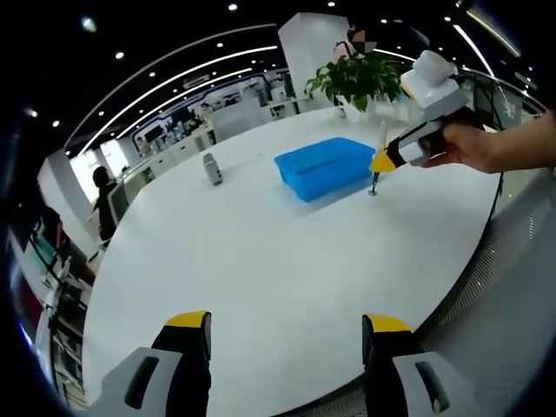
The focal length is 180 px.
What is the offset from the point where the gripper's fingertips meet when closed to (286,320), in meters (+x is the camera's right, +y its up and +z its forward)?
(-0.005, -0.040, 0.057)

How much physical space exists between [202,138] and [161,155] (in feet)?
2.317

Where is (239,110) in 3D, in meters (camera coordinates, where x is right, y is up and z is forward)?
(-0.453, 1.075, 1.425)

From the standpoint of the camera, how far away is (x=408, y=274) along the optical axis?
168mm

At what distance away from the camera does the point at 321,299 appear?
18.0cm

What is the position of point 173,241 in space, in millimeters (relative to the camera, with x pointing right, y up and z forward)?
(-240, -32, 329)

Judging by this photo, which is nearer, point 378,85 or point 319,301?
point 319,301

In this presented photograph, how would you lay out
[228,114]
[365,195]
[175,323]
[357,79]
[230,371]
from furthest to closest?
[228,114] → [357,79] → [365,195] → [230,371] → [175,323]

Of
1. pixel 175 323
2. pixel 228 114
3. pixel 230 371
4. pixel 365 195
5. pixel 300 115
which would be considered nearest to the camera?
pixel 175 323

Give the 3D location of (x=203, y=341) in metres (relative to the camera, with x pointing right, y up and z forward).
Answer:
(-0.045, -0.062, 0.076)

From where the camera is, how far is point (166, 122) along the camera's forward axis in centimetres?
385.1

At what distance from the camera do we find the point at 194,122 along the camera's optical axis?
4.127 m

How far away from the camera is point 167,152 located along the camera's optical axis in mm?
2045

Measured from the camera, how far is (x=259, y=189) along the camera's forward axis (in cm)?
38.1

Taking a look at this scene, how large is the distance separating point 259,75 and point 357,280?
231.36 inches

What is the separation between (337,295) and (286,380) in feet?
0.336

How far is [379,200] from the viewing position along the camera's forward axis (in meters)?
0.268

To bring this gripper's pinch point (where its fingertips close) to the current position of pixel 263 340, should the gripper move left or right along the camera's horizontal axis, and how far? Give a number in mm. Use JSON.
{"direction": "left", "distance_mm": 28}

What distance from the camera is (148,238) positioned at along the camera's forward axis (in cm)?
37.3

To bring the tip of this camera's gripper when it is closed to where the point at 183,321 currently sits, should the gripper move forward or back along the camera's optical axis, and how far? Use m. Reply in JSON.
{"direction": "back", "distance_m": 0.030}

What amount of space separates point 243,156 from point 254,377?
0.614 metres

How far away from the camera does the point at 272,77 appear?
4.041m

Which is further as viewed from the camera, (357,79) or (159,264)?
(357,79)

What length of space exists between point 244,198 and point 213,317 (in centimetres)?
24.7

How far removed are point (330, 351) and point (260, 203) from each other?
0.274 meters

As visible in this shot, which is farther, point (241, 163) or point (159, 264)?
point (241, 163)

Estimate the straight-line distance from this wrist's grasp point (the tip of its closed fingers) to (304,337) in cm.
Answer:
6.4
